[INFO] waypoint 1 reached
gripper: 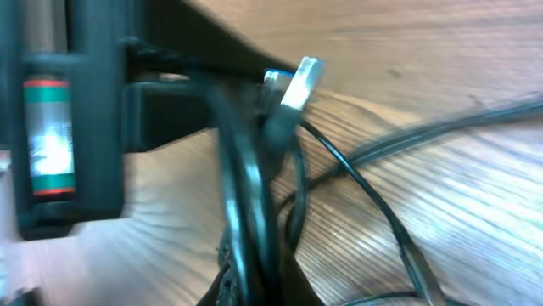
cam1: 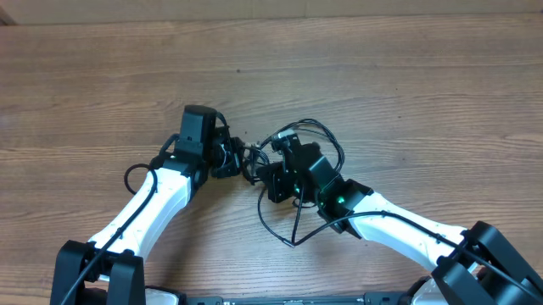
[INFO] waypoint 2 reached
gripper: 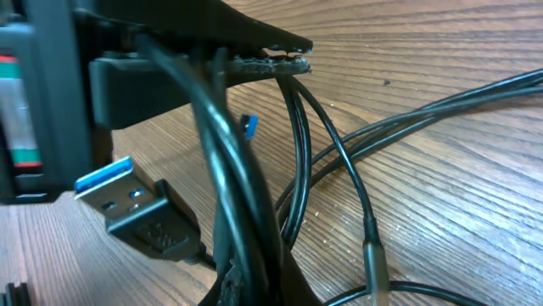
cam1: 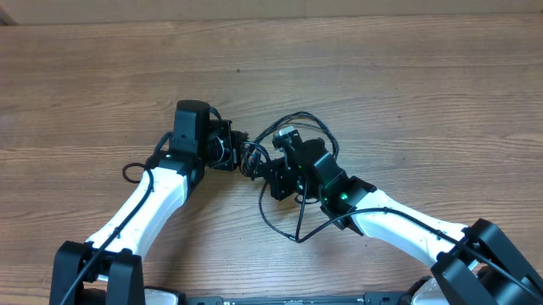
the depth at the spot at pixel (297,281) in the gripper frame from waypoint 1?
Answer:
2.5 inches
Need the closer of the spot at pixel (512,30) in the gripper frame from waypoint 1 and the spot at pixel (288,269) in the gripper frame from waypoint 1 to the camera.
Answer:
The spot at pixel (288,269) in the gripper frame from waypoint 1
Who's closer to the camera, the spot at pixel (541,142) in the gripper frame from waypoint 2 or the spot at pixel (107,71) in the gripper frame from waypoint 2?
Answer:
The spot at pixel (107,71) in the gripper frame from waypoint 2
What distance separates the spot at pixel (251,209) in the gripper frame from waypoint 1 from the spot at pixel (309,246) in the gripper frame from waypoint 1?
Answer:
5.3 inches
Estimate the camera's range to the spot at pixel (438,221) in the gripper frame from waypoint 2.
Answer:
6.2 inches
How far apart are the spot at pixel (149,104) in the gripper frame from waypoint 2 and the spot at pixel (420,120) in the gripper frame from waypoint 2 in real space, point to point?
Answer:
6.7 inches
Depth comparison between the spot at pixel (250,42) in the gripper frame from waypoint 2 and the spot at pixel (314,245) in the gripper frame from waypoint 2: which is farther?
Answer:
The spot at pixel (314,245) in the gripper frame from waypoint 2
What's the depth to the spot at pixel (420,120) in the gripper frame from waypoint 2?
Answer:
7.2 inches
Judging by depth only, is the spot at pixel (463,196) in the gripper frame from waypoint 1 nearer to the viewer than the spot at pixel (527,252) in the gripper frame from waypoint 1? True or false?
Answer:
False
